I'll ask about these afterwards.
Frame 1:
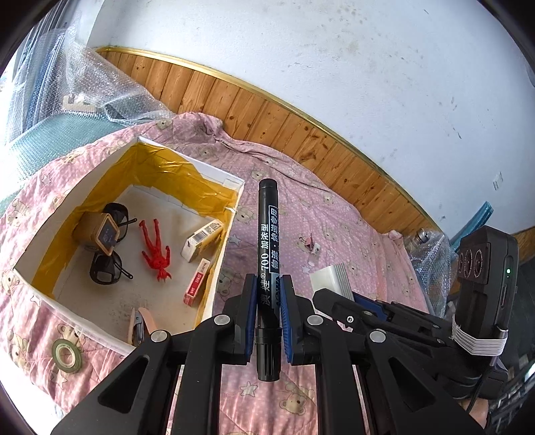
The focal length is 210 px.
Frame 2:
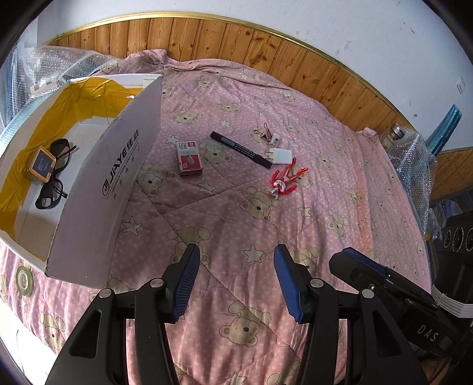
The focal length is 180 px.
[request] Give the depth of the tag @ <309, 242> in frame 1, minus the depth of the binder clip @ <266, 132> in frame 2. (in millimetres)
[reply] 121
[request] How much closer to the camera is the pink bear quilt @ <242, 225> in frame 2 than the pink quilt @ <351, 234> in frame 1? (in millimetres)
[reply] 428
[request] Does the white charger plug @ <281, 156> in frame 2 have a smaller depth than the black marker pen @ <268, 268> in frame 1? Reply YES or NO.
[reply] NO
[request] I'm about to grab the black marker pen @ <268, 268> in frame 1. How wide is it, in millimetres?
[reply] 13
